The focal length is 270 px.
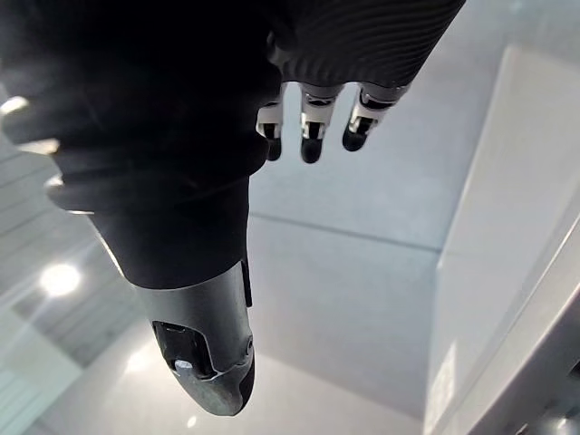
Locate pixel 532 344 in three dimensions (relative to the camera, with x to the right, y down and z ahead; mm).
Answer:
(108, 51, 118)

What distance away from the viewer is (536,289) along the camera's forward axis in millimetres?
133

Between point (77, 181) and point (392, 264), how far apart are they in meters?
0.786

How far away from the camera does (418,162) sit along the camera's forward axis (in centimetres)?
57.8

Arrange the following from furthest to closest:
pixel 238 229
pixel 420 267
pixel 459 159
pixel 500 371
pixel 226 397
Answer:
1. pixel 420 267
2. pixel 459 159
3. pixel 500 371
4. pixel 226 397
5. pixel 238 229

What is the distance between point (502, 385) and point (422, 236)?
0.582 m

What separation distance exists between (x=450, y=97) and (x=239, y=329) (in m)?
0.579

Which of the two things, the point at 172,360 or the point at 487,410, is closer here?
the point at 172,360

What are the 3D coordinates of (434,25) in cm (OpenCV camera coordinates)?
(4.0, -5.3, 7.2)

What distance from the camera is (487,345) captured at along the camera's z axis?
7.33 inches

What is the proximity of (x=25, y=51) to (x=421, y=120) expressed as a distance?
23.94 inches

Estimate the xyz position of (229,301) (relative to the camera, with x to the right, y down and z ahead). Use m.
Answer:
(-0.013, 0.018, 0.066)

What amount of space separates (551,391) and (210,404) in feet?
0.478

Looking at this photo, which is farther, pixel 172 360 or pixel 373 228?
pixel 373 228

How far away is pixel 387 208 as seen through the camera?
0.674 meters

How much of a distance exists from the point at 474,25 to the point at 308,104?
46.7 centimetres

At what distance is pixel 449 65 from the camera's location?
1.524 ft

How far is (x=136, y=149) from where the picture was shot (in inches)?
1.64

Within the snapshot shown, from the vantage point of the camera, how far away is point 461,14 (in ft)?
1.381

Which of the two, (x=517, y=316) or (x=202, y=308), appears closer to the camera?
(x=202, y=308)

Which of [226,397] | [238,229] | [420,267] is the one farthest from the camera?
[420,267]

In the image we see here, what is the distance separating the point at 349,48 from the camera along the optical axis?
6.5 cm

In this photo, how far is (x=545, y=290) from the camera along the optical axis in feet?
0.403
